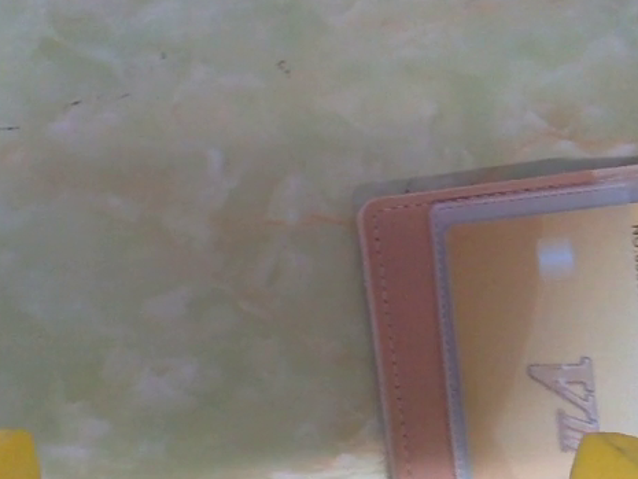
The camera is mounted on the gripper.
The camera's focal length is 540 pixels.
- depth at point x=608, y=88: 14.3 centimeters.
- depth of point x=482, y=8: 14.0 centimeters.
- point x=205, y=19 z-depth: 13.1 centimeters.
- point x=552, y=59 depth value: 14.2 centimeters.
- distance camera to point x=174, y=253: 12.8 centimeters.
